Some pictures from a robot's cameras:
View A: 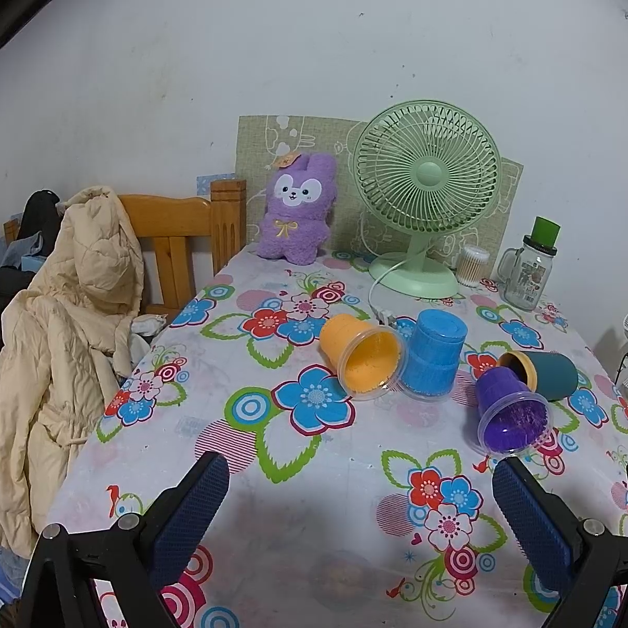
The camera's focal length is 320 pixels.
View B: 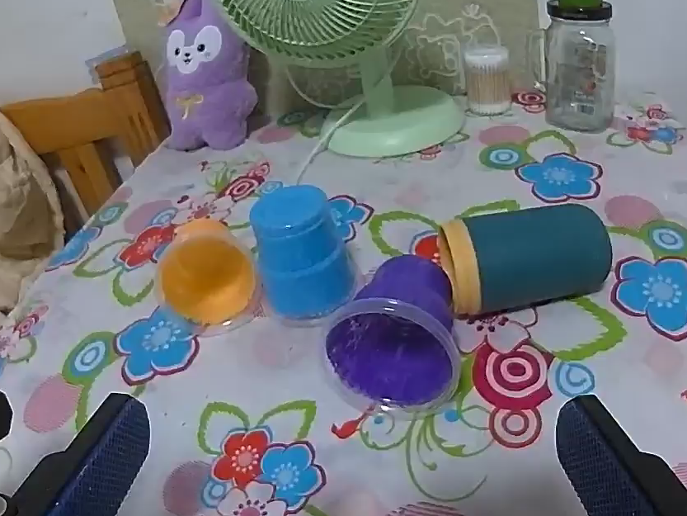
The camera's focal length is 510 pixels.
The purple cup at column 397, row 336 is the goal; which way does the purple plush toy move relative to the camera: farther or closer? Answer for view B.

closer

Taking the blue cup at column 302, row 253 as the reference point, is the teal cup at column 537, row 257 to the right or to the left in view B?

right

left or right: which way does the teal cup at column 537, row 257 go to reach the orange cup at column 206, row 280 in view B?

left

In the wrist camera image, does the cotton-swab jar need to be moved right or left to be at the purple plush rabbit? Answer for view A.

left

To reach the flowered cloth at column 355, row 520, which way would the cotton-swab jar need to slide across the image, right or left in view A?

left

